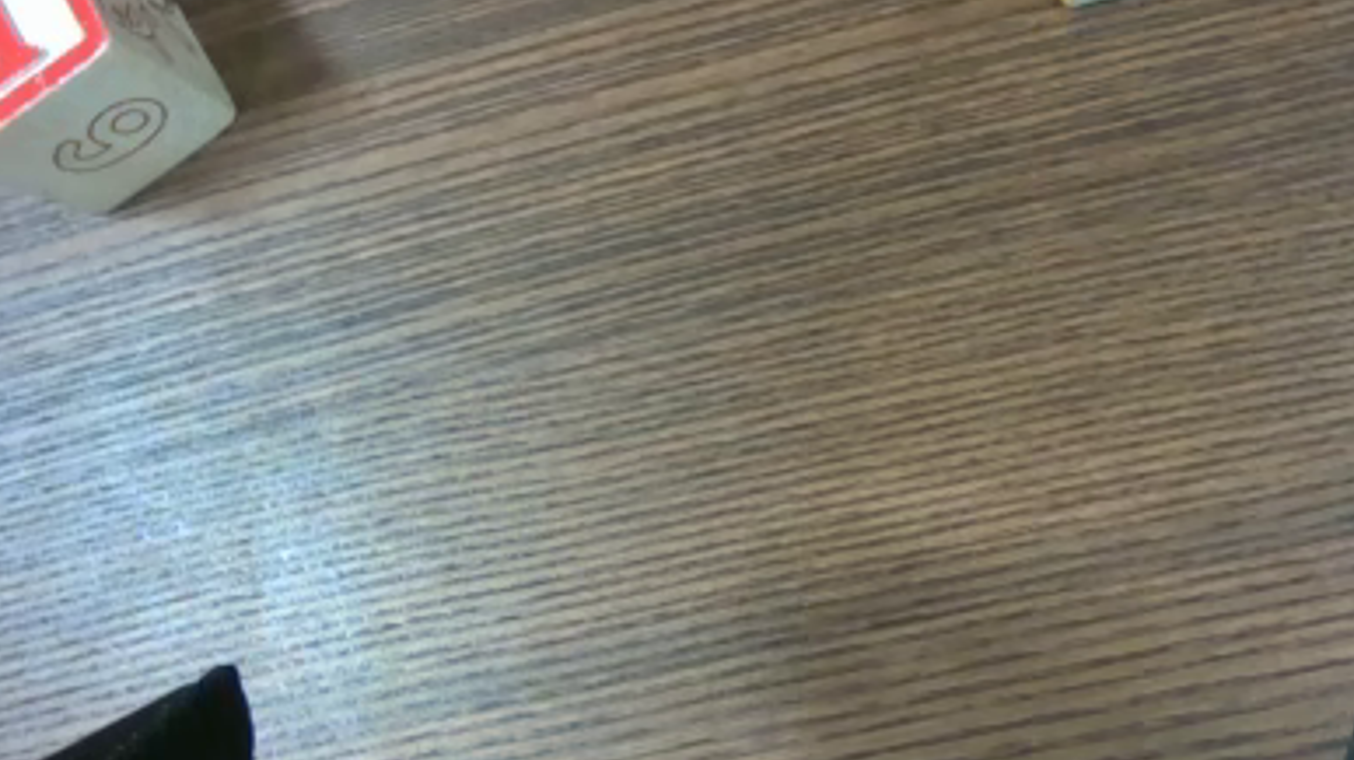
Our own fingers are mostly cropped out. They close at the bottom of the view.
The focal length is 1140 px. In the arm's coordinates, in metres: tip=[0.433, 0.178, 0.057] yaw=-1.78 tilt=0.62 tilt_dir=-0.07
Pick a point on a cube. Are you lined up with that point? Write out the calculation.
Cube: at (50, 64)
Where the gripper would land, going straight down: (847, 661)
Offset right in the image ~ -0.109 m
Offset up in the image ~ 0.081 m
Image right, in the arm's axes = (cos(yaw), sin(yaw)) = (cos(-1.78), sin(-1.78)) = (-0.208, -0.978)
Image up, in the arm's axes = (-sin(yaw), cos(yaw)) = (0.978, -0.208)
Move = offset right * image right + offset up * image up = -0.109 * (-0.208, -0.978) + 0.081 * (0.978, -0.208) = (0.102, 0.090) m
New position = tip + move = (0.433, 0.178) + (0.102, 0.090) = (0.535, 0.268) m
Distance to move = sqrt(0.102**2 + 0.090**2) = 0.136 m
Lined up (within 0.02 m)? 0.136 >= 0.02, so no
